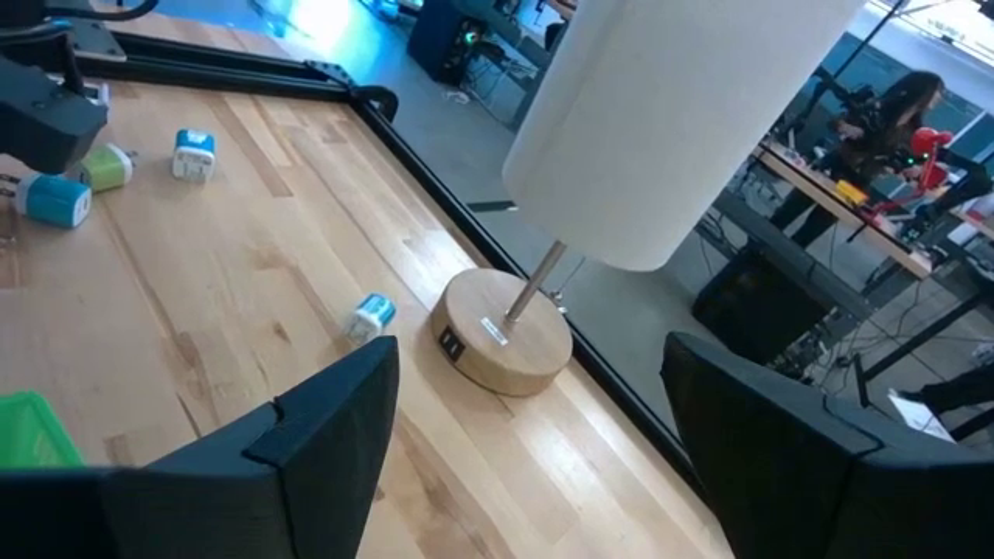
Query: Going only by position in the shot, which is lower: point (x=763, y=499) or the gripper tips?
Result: point (x=763, y=499)
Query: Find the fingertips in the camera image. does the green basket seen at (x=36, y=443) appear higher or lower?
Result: lower
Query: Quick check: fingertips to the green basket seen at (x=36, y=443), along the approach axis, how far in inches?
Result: approx. 3.9 in
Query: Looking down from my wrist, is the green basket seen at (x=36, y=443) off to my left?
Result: yes
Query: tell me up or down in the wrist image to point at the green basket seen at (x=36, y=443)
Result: down
